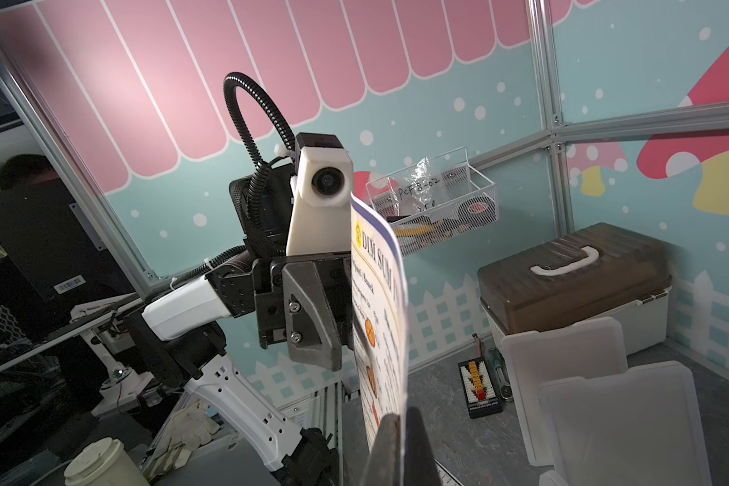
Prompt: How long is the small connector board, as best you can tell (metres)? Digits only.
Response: 0.133

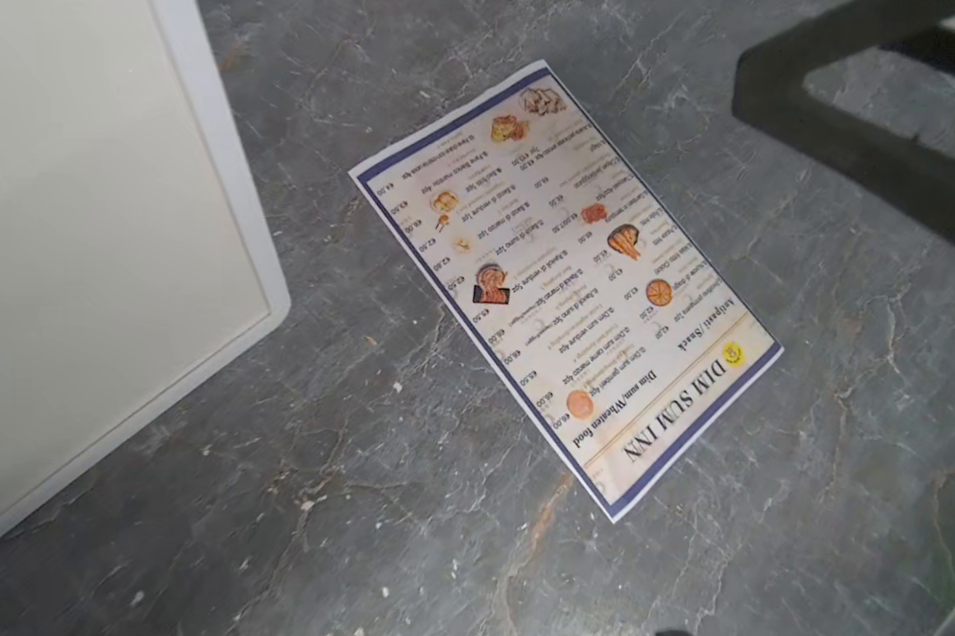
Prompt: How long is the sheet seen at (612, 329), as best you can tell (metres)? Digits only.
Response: 0.209

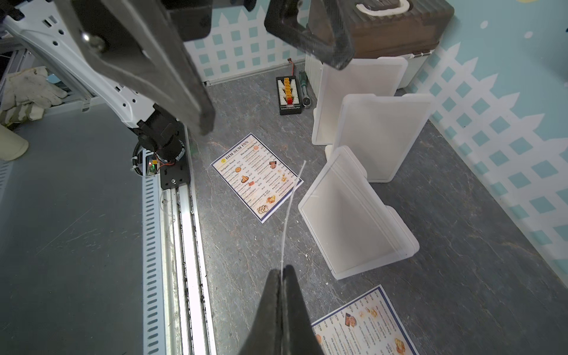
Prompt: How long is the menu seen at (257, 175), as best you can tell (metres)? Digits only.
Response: 0.208

